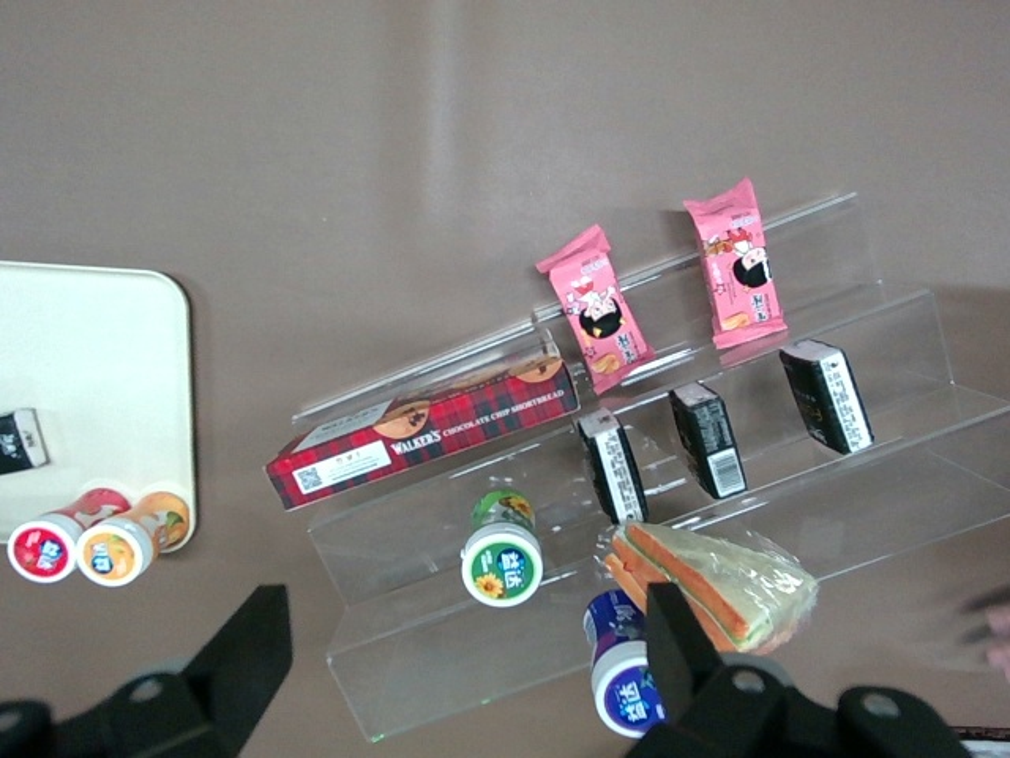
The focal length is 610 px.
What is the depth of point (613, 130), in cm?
51.8
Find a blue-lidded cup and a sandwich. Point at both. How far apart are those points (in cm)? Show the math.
Blue-lidded cup: at (625, 694), depth: about 35.5 cm
Sandwich: at (748, 596), depth: about 34.3 cm
Offset in the image plane: about 9.2 cm
Depth offset = 35.5 - 34.3 = 1.2 cm
Distance = sqrt(offset in the image plane^2 + depth offset^2) = sqrt(9.2^2 + 1.2^2) = 9.3 cm
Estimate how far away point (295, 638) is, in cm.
60.5
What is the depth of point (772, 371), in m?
0.554
